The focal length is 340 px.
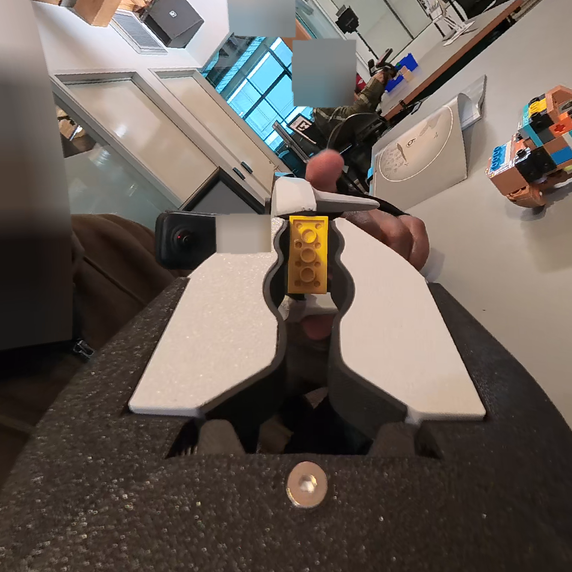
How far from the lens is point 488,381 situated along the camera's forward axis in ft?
0.230

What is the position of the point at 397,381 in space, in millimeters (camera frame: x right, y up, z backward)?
(23, -18, -71)

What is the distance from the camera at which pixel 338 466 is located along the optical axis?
5.5 centimetres

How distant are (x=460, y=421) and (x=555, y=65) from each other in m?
0.466

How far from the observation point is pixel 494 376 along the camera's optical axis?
0.232ft

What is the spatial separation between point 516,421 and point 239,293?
6.5 cm

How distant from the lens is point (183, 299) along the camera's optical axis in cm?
9.0

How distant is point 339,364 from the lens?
74mm

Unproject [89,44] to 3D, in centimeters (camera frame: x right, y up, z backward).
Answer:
(-164.8, 204.5, -278.3)

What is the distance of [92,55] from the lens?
273.8 cm

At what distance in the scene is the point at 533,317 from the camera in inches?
6.47

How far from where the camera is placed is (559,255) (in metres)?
0.175

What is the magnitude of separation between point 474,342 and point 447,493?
0.036m

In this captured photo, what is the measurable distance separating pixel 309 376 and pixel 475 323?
0.256 m

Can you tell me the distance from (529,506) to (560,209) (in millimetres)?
209

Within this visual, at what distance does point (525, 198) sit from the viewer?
198mm

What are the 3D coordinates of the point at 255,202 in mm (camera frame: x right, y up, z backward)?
(-78, 226, -896)
